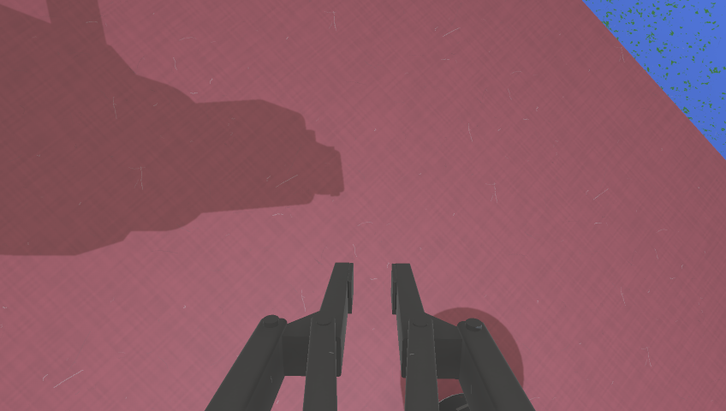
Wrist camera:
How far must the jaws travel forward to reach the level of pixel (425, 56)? about 16.9 cm
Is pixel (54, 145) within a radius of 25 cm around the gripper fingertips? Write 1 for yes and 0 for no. 1
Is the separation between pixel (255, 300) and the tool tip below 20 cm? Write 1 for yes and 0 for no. 1
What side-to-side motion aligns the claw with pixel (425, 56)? right by 3.5 cm
